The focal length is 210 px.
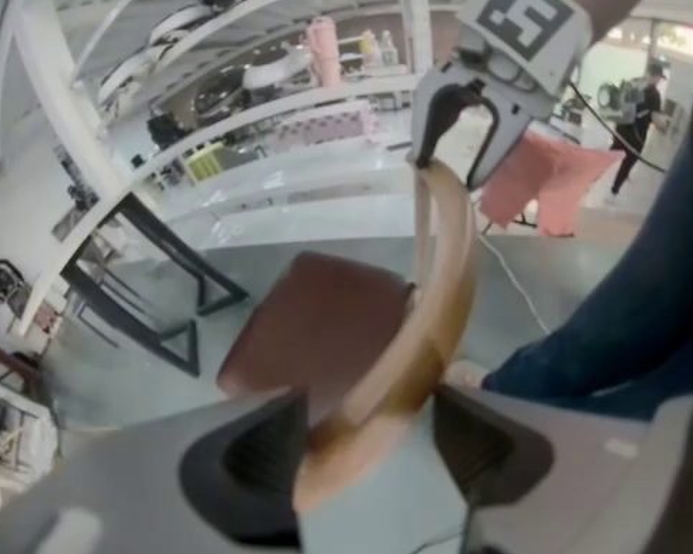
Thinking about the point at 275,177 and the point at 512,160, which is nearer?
the point at 512,160

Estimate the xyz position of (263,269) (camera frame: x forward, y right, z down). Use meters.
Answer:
(1.232, -0.488, -0.047)

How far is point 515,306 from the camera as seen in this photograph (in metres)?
0.731

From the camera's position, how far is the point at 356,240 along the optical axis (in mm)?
1215

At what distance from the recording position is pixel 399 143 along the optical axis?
1028mm

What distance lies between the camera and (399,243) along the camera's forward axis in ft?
3.703

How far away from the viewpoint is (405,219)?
1392mm

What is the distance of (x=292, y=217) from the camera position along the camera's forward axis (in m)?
1.734

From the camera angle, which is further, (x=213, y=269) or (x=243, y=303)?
(x=243, y=303)

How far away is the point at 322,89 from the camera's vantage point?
667mm

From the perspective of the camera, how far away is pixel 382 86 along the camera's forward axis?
0.609m

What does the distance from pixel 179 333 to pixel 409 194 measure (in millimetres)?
1785

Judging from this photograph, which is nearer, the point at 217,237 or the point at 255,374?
the point at 255,374

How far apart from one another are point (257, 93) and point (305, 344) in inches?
42.40

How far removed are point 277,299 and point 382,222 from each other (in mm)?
1170

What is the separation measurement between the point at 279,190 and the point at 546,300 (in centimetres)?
137.9

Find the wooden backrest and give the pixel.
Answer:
[435, 294]

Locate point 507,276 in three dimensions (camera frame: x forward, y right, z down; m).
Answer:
(0.817, 0.729, -0.006)
